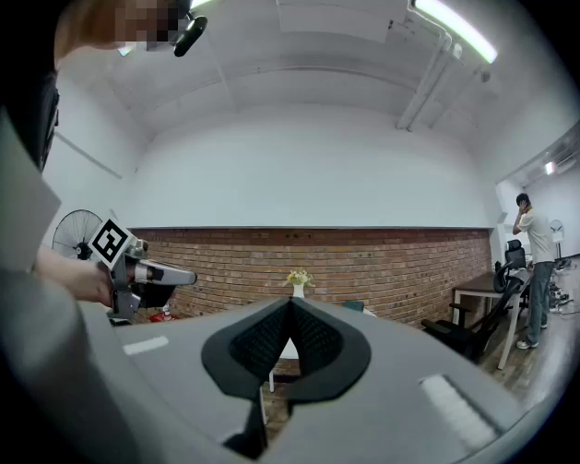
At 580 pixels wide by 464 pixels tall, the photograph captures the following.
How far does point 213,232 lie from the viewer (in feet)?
4.190

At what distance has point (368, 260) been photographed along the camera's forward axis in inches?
43.97

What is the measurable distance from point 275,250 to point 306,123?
1.443 meters

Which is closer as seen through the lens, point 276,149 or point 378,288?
point 378,288

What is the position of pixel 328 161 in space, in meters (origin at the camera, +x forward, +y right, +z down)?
(1.200, 0.363, -0.661)

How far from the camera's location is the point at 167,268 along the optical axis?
7.13 inches

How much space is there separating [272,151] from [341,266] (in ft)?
4.125

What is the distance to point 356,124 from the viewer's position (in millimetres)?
1313

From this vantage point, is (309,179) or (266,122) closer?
(309,179)

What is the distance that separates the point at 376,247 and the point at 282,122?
167.5cm

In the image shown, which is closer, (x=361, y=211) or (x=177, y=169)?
(x=361, y=211)

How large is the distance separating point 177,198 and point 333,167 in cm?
161.5

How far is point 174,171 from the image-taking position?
4.333ft

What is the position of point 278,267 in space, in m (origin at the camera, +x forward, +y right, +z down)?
(1.161, -0.094, 0.299)

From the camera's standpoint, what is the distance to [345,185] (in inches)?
44.67

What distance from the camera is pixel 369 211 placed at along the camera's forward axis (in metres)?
1.067

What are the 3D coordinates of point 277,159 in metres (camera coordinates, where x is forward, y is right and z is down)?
(1.236, -0.125, -0.697)

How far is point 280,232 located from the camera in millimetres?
1228

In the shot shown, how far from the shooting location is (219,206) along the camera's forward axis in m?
1.166

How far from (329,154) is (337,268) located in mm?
1073

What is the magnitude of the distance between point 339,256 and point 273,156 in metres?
1.122
